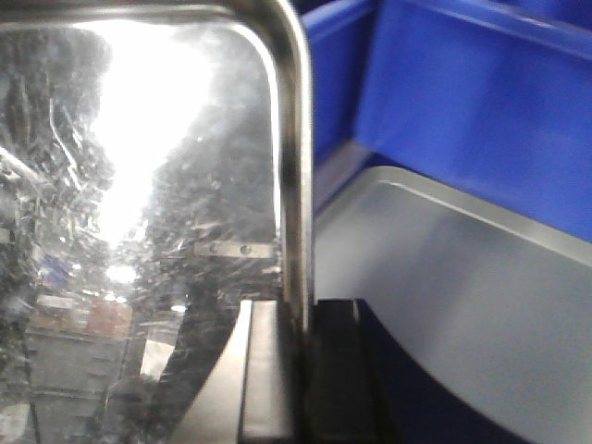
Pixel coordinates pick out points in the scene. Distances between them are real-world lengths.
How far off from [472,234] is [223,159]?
337 millimetres

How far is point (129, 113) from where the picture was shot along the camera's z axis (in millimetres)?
132

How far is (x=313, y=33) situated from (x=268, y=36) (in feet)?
0.783

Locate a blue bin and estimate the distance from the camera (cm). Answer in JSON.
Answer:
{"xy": [481, 111], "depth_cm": 39.2}

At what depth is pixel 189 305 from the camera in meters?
0.140

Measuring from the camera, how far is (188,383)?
0.143 meters

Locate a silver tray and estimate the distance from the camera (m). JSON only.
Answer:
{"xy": [139, 184], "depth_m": 0.136}

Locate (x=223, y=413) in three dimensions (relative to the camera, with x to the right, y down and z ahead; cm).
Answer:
(-1.2, 3.5, 7.8)

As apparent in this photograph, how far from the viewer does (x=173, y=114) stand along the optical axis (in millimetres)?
131

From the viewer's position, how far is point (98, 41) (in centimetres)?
12.9

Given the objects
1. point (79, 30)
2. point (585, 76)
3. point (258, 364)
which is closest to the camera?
point (258, 364)

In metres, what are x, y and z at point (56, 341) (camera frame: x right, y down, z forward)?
(-0.074, 0.042, 0.144)

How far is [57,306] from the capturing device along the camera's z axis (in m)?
0.143

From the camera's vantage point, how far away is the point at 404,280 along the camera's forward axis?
0.378 metres

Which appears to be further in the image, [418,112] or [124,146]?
[418,112]

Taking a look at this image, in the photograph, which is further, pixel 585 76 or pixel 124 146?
pixel 585 76

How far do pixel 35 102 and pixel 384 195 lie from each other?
35.4cm

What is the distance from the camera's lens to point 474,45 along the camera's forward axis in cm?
36.3

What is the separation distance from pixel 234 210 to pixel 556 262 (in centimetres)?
35.0
